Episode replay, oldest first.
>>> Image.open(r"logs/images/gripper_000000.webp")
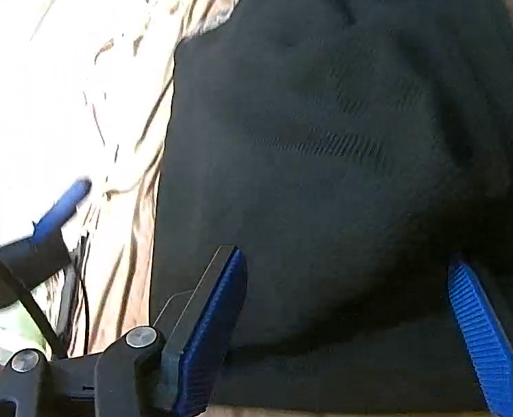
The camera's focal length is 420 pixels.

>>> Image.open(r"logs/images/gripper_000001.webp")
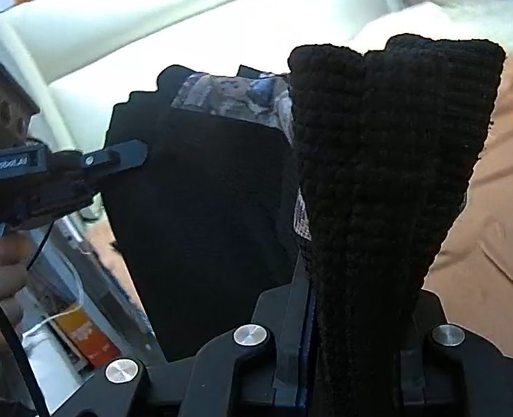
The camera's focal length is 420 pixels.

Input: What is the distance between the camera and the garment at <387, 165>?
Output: about 6.6 cm
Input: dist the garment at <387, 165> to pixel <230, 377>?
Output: about 4.6 cm
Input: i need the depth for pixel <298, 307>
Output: about 9.2 cm
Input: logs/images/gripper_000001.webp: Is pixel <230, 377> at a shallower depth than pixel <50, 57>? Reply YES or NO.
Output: YES
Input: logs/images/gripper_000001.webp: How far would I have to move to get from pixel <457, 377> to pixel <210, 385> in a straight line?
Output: about 4.4 cm
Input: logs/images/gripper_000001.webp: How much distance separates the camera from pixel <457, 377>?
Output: about 6.9 cm
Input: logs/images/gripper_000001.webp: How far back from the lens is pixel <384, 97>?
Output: about 6.5 cm
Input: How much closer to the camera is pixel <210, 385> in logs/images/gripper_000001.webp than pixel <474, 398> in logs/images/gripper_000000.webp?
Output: 3.8 cm
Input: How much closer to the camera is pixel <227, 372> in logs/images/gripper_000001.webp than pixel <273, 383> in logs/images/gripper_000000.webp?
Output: 10.6 cm
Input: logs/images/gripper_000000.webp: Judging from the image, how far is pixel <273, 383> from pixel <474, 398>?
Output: about 9.2 cm
